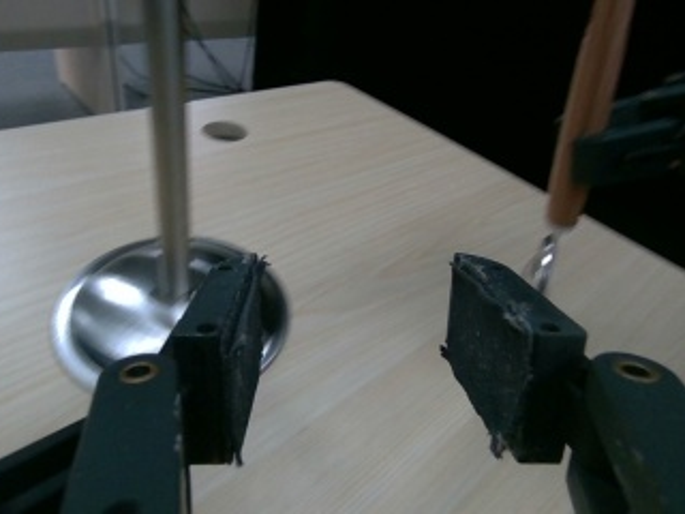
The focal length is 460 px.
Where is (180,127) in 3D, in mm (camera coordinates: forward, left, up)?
(222, 79, 63)

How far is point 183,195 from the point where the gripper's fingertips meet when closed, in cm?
16.5

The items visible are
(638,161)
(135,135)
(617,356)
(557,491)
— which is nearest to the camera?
(617,356)

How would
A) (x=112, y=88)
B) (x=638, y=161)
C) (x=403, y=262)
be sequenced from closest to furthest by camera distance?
(x=638, y=161), (x=403, y=262), (x=112, y=88)

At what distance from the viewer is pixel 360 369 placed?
29.9 cm

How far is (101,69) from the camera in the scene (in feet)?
5.645

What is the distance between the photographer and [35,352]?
10.05 inches

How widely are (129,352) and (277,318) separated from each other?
3.72 inches

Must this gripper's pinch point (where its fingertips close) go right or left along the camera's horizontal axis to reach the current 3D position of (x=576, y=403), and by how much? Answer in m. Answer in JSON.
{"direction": "right", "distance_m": 0.030}

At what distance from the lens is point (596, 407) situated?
0.064 metres

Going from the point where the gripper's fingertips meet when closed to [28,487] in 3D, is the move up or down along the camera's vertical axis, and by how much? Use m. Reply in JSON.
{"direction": "down", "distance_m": 0.023}

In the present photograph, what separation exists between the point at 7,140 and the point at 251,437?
1.223 ft

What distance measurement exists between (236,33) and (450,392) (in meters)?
2.015

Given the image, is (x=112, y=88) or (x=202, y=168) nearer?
(x=202, y=168)

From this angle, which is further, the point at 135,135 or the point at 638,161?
the point at 135,135

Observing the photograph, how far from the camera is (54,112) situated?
1946mm

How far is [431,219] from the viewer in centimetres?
46.3

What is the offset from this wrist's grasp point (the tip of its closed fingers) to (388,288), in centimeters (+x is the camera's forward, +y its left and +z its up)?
(25.4, -3.1, -1.8)

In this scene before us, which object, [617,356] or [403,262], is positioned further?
[403,262]

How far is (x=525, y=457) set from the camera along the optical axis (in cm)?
7.7

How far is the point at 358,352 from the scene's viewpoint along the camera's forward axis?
0.310m

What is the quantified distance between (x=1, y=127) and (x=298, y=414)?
208.9 centimetres

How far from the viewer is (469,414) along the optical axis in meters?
0.291

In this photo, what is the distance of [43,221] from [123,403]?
1.141 feet

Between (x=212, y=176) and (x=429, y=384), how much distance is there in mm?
275

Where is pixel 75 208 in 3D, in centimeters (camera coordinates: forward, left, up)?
(35.7, 21.3, 3.9)

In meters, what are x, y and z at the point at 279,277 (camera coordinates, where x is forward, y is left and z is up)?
(0.348, 0.048, -0.015)
